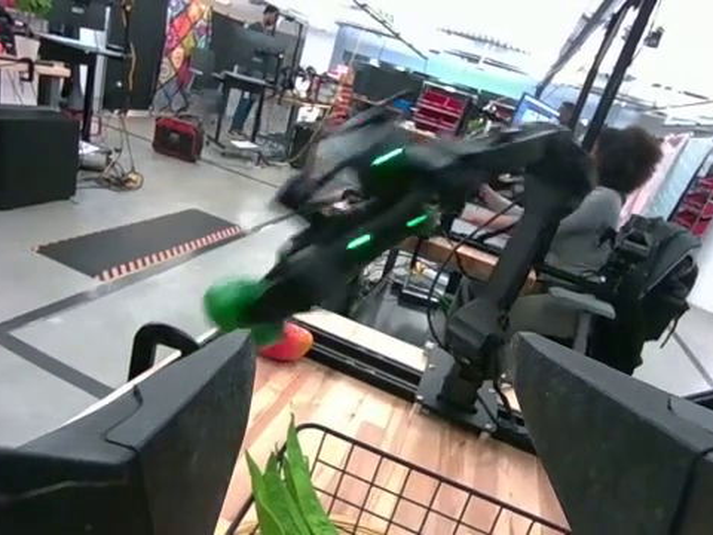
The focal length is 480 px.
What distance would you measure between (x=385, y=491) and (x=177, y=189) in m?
4.018

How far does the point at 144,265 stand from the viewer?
8.953 ft

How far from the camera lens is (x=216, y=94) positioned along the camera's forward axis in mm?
5321

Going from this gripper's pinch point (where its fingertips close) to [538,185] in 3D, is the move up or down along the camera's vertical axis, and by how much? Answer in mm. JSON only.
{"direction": "up", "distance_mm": 107}

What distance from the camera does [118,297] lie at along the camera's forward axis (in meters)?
2.340

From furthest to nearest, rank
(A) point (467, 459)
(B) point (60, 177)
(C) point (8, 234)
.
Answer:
(B) point (60, 177), (C) point (8, 234), (A) point (467, 459)

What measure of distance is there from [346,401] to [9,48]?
353.1 centimetres

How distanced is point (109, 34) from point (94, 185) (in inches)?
49.35

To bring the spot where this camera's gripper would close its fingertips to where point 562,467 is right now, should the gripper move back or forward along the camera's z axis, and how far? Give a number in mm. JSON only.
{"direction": "back", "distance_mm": 23}

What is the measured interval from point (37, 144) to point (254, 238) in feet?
4.843

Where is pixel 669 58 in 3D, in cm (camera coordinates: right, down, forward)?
(277.0, -184.8, 426.9)

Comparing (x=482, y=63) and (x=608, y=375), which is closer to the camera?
(x=608, y=375)

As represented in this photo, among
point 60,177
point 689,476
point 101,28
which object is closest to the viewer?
point 689,476

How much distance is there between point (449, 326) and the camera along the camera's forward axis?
696 millimetres

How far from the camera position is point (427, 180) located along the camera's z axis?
0.425 m

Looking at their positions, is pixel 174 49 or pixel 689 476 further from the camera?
pixel 174 49

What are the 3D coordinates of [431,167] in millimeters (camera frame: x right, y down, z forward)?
(65, -87, 422)

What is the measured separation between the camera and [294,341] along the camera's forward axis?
2.451ft

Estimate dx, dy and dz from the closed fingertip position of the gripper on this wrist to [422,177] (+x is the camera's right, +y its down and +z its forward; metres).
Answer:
(0.050, -0.099, 0.315)

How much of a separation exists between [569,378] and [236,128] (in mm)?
5797

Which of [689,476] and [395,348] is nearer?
[689,476]

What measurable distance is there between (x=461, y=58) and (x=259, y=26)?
2.155m

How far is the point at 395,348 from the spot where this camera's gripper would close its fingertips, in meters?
0.768

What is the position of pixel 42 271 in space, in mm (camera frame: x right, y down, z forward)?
(-1581, 19, 2376)

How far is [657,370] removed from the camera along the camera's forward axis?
314.6cm

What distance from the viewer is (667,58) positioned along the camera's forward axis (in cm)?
427.4

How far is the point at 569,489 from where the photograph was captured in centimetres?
8.4
